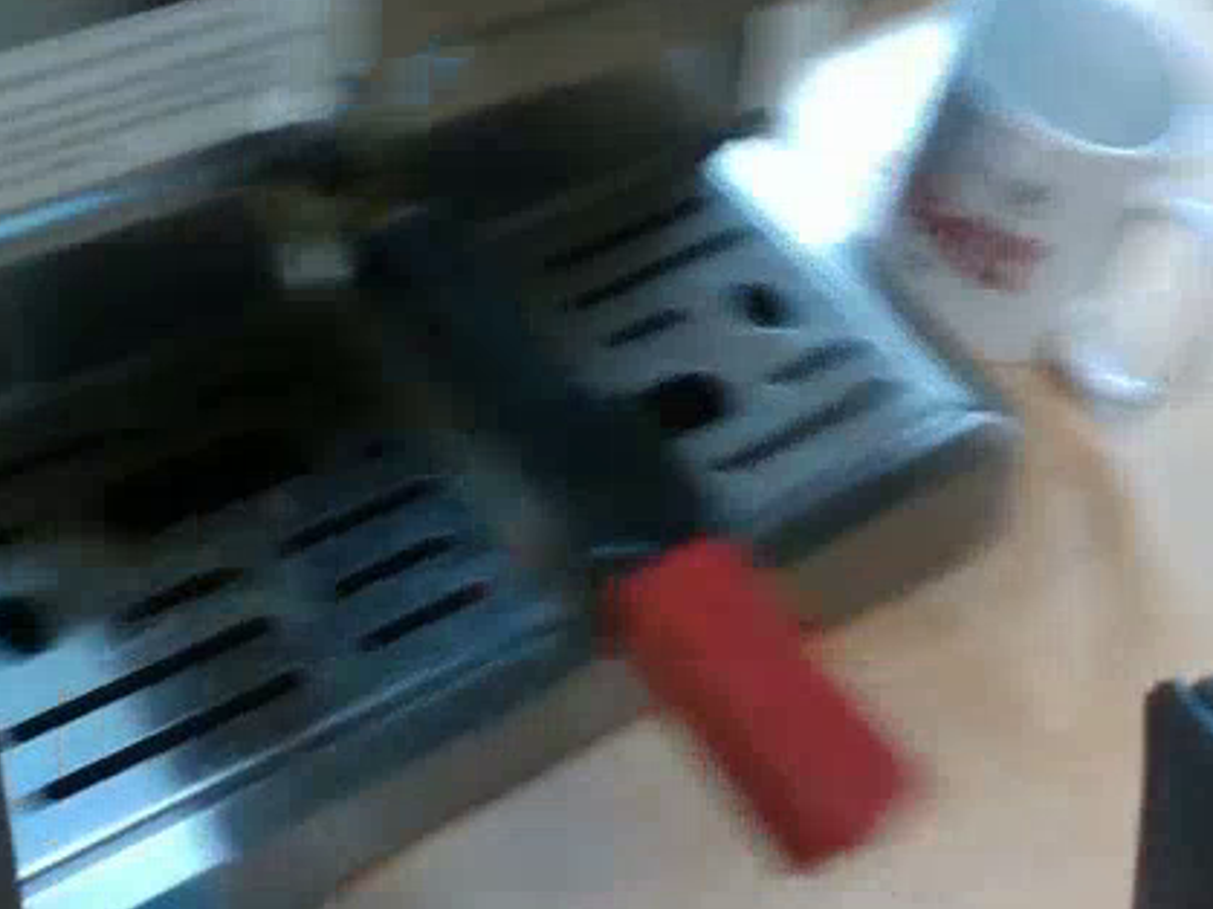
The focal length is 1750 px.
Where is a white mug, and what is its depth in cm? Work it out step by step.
Location: (1000, 209)
Endpoints: (1031, 360), (1150, 18)
Size in pixels = √((1150 − 1031)² + (360 − 18)²) = 362 px
Actual size ≈ 11.2 cm
Distance = focal length × actual size / size in pixels = 1750 × 11.2 / 362 = 54.1 cm
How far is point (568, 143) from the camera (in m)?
0.482
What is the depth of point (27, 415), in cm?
41.8
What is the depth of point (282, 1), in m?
0.222
